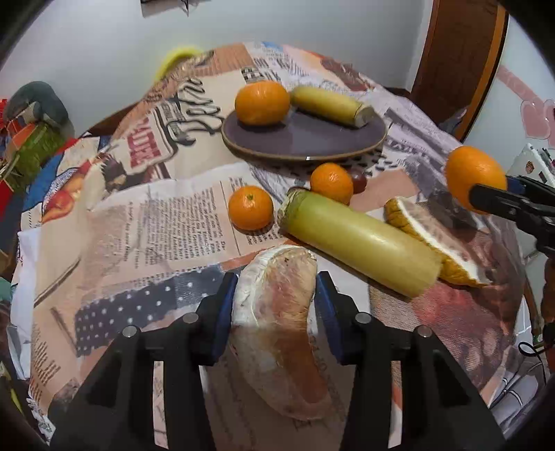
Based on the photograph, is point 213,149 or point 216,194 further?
point 213,149

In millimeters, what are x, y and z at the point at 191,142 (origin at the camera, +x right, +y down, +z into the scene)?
(-97, -92, 214)

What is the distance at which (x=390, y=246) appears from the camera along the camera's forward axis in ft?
0.38

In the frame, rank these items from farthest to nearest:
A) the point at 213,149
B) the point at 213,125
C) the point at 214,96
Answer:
1. the point at 214,96
2. the point at 213,125
3. the point at 213,149

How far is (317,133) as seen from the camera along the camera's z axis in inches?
8.91

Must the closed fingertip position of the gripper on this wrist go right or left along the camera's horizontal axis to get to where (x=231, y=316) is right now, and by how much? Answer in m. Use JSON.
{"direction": "left", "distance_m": 0.022}

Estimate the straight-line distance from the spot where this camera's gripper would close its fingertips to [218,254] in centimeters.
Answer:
4.5

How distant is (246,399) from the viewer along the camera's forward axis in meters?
0.09

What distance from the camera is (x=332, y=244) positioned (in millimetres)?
127

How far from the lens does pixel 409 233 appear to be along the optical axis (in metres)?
0.13

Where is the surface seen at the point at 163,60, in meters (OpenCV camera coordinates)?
(-0.686, -0.971, 0.851)

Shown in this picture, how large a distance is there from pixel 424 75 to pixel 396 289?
7.701ft

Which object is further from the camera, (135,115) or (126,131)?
(135,115)

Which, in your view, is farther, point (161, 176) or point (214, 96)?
point (214, 96)

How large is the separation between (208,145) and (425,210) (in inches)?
9.04

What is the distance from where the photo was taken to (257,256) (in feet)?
0.38

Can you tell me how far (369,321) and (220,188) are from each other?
0.15 metres

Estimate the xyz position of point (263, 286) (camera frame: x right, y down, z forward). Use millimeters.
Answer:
(-7, 29, 98)

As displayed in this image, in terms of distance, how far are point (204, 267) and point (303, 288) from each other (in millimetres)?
68

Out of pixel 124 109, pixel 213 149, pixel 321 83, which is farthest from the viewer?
pixel 124 109

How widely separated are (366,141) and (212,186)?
161 millimetres

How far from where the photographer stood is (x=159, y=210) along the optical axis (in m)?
0.16

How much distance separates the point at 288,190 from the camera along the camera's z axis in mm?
178

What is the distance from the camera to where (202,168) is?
19.1 cm

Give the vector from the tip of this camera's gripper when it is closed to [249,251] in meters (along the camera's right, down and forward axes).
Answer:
(-0.019, -0.016, 0.016)

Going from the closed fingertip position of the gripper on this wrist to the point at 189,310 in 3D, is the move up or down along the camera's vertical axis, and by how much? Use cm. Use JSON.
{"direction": "down", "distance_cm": 1.9}

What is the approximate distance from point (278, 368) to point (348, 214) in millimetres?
98
